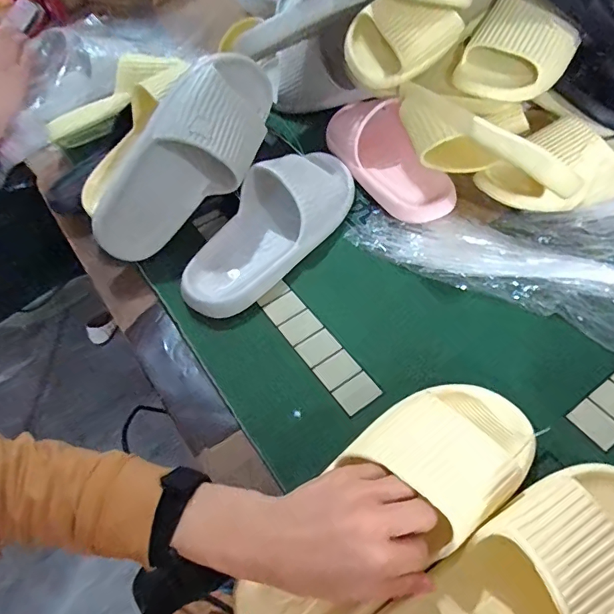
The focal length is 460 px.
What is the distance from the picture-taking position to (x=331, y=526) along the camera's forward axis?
0.293 meters

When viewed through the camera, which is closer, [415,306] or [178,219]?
[415,306]

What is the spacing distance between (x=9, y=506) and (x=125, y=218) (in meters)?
0.326

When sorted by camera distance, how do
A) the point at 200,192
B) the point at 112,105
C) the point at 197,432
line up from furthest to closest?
1. the point at 112,105
2. the point at 200,192
3. the point at 197,432

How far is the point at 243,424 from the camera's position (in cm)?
42.3

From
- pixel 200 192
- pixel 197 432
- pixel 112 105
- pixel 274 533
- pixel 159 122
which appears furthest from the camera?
pixel 112 105

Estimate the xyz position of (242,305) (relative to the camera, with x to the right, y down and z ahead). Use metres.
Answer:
(-0.069, -0.001, 0.490)

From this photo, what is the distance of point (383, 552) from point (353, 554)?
0.019 meters

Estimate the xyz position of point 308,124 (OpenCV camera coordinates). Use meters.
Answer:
(0.002, -0.274, 0.688)

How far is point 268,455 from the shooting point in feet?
1.331

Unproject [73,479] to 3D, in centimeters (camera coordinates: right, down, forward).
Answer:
(-16.1, 11.9, 31.1)

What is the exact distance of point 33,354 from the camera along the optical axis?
1.259 m

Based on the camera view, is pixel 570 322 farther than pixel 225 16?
No

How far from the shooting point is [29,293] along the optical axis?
0.857 m

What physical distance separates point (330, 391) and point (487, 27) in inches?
18.23

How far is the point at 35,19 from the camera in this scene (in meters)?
0.818

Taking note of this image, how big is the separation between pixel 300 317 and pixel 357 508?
8.87 inches

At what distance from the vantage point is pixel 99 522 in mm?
297

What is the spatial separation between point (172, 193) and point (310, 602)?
429 mm

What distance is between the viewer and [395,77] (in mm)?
549

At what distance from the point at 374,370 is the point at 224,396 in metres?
0.148

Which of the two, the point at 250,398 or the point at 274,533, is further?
the point at 250,398

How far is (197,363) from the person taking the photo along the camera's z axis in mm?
463
